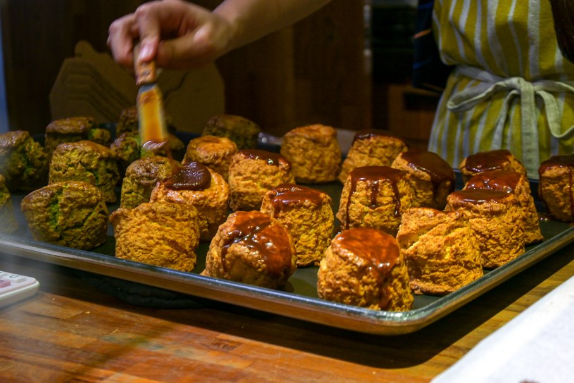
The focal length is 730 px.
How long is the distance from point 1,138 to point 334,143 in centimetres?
135

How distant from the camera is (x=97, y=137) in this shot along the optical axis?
3.18 meters

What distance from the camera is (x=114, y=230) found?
6.94ft

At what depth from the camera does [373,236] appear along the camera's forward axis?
169 centimetres

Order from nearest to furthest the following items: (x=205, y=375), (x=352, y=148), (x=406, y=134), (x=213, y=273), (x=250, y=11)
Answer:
(x=205, y=375)
(x=213, y=273)
(x=250, y=11)
(x=352, y=148)
(x=406, y=134)

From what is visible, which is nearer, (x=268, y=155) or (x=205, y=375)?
(x=205, y=375)

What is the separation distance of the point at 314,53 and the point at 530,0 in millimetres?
3487

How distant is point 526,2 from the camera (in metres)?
2.78

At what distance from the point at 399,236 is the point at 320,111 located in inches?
172

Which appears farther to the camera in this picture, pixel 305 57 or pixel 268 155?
pixel 305 57

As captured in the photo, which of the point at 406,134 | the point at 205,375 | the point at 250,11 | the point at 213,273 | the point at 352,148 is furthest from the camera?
the point at 406,134

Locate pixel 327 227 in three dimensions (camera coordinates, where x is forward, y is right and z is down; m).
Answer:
(2.20, 0.12, 0.11)

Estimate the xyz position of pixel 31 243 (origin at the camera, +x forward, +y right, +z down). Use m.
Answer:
(2.00, -0.70, 0.14)

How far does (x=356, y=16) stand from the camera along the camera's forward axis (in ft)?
19.3

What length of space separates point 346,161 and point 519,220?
1064mm

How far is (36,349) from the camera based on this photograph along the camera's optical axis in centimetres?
157

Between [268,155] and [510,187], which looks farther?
[268,155]

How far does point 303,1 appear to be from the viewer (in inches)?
111

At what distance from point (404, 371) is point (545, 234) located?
107cm

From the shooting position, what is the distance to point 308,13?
289cm

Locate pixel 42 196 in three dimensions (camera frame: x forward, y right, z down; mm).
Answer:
(2227, -744, 16)

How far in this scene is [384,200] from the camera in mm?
2314

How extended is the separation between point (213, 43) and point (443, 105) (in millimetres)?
1396
